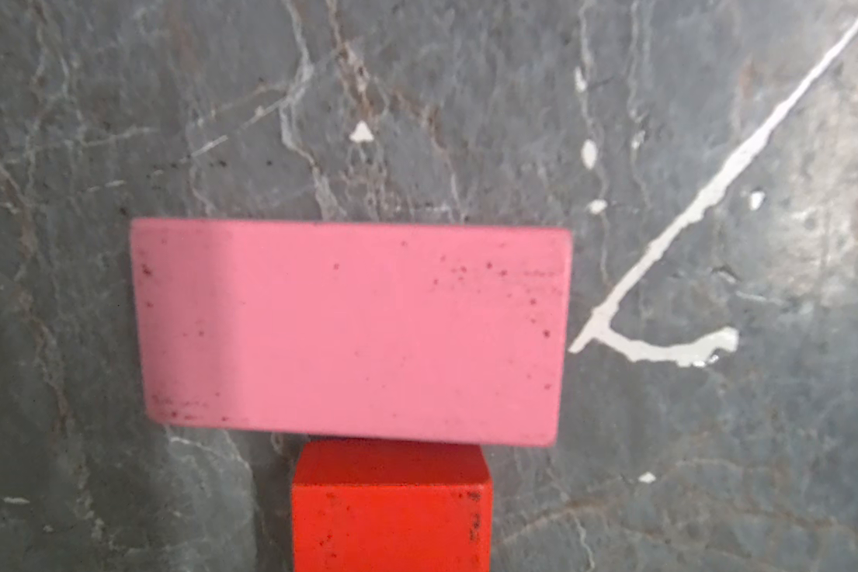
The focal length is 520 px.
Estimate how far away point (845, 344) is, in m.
0.079
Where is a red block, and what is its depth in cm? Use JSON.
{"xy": [388, 502], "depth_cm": 7.4}
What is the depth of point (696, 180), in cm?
7.6
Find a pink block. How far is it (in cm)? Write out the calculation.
Position in the image: (305, 327)
Edge pixels: (138, 327), (563, 337)
Apparent span = sqrt((563 - 138)**2 + (337 - 327)**2) = 425 px
Real span ~ 5.9 cm
Depth = focal length * real span / apparent span = 520 * 5.9 / 425 = 7.2 cm
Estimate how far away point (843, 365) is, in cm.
8.0
